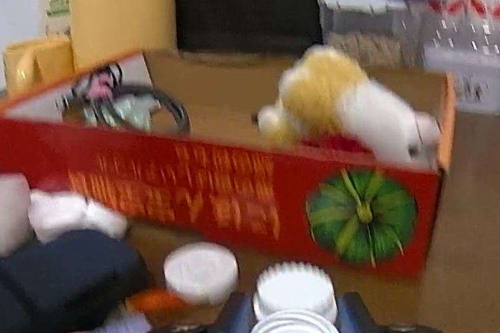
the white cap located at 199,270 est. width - 4.0 centimeters
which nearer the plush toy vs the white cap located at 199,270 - the white cap
